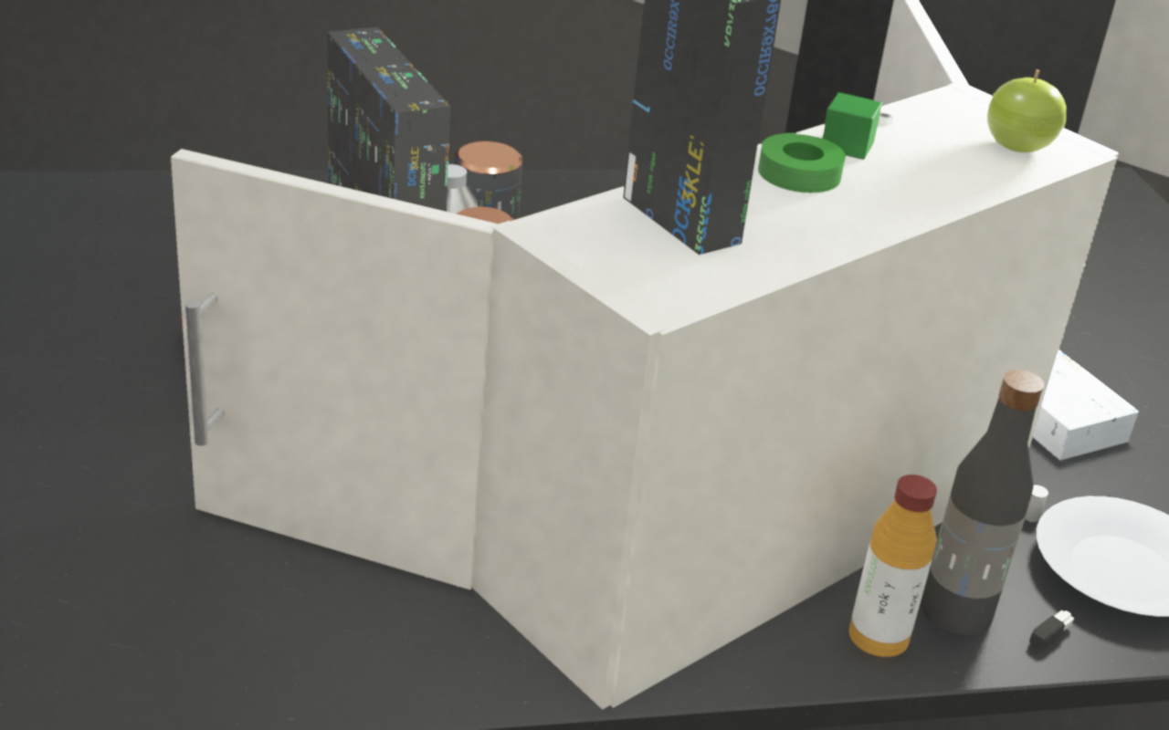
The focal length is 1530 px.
(1) So how far away from us is the cap at x=1037, y=504 in this picture?
Solution: 4.5 feet
(2) How far off is the plug at x=1050, y=630 from the cap at x=1037, y=504?
Solution: 0.5 feet
(3) From the camera, how far is the cube at x=852, y=124?
Solution: 3.9 feet
(4) Which is the far one, pixel x=542, y=251 or the plug at x=1050, y=630?
Solution: the plug at x=1050, y=630
